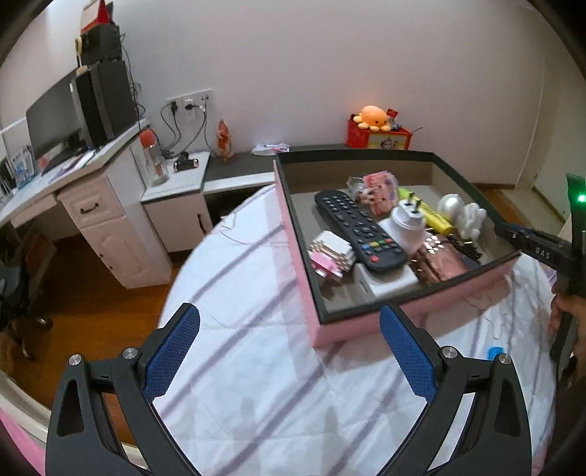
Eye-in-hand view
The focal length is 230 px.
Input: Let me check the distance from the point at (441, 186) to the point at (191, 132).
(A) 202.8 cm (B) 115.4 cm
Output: B
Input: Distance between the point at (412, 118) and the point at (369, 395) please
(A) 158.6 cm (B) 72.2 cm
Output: A
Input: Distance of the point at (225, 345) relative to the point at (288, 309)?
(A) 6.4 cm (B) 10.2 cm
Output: A
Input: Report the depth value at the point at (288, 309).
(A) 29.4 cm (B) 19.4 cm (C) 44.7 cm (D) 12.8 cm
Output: B
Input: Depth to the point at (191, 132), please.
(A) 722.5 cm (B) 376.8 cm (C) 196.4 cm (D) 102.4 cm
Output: D
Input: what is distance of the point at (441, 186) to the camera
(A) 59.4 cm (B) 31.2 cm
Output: B
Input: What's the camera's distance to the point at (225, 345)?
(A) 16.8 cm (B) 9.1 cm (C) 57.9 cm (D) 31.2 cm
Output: A
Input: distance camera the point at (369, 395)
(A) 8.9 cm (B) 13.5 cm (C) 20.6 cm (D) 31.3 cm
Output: B
